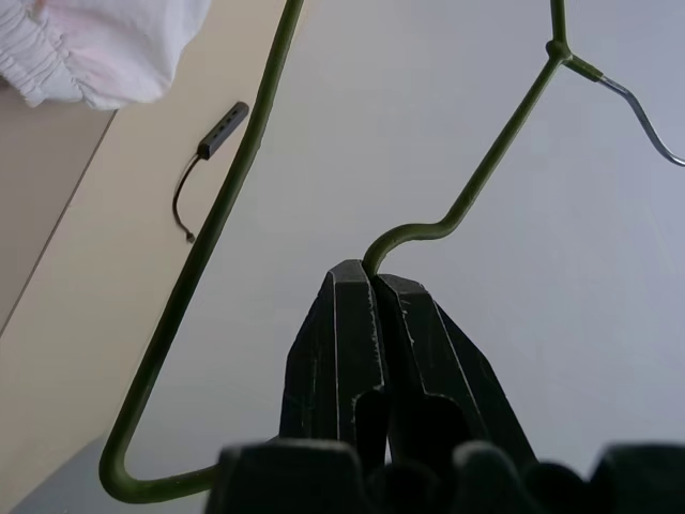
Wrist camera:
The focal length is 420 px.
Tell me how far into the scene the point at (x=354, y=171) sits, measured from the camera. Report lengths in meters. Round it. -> 0.69 m
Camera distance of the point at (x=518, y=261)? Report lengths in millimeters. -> 610 mm
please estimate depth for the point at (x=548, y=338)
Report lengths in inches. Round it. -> 24 in
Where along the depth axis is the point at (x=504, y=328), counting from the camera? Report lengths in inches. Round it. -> 24 in
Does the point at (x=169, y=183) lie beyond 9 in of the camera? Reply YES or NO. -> YES
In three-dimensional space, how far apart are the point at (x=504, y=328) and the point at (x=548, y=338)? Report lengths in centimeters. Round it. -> 7 cm
